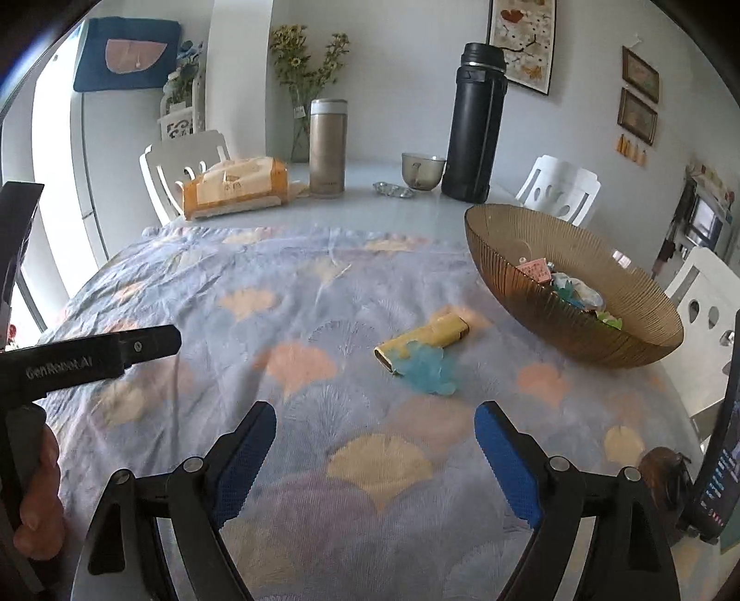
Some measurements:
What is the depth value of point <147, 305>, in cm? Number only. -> 22.3
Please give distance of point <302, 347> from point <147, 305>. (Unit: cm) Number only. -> 18.3
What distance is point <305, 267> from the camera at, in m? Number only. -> 0.286
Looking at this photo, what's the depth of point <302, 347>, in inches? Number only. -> 8.0
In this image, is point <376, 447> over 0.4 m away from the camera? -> No.
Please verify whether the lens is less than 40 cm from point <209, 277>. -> Yes.
